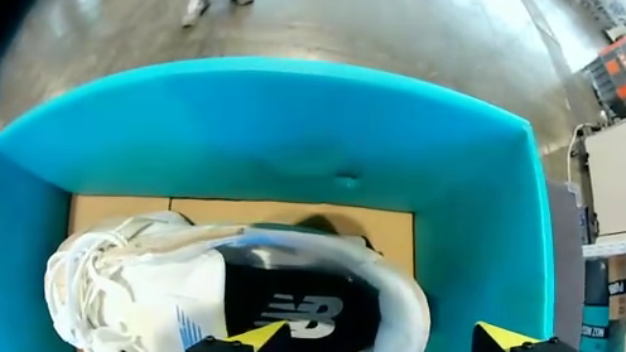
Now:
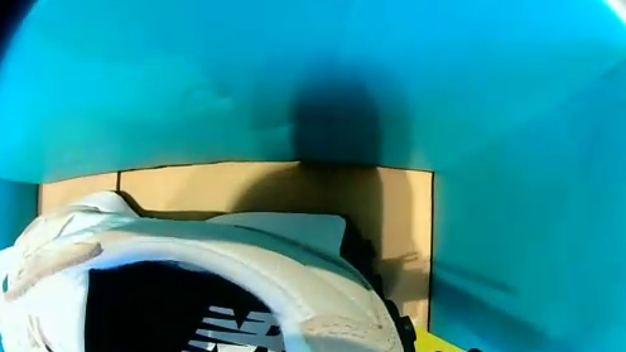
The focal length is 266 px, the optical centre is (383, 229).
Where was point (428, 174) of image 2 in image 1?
[410, 214]
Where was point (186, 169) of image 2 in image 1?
[227, 202]
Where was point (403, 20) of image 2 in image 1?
[400, 134]
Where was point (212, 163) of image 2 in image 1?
[254, 199]
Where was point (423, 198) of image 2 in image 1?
[404, 231]
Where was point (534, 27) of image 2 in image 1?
[461, 132]
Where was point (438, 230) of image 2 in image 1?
[415, 252]
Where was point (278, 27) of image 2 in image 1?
[342, 132]
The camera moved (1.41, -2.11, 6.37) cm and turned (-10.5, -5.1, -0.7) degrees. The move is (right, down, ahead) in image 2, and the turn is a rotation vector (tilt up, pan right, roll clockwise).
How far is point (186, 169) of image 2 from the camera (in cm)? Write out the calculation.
In image 1: (227, 202)
Lens distortion: too large to triangulate
Depth by eye ≈ 12.0 cm
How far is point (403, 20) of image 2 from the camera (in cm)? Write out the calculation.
In image 1: (400, 134)
Lens distortion: too large to triangulate
Depth by eye ≈ 4.2 cm
